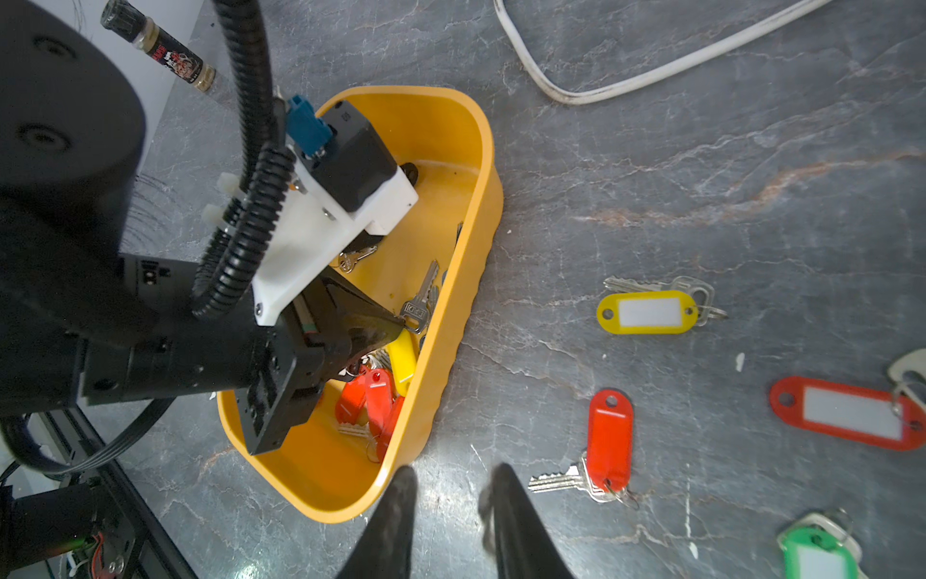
1. Would `dist(the green tag seen at 814,554) < dist(the silver key seen at 415,312)` evaluate to true, with dist measured from the camera?
Yes.
2. An arrow in the image starts at the green tag seen at 814,554 and ends at the silver key seen at 415,312. Ignoring vertical movement, which way does it point, right or left?
Left.
3. In an unmirrored copy of the camera image, which side of the yellow tag seen at 647,310 would the green tag seen at 814,554 appear on: right or left?
Right.
4. Is the yellow tag seen at 647,310's pixel x-coordinate less than half the image width?
No.
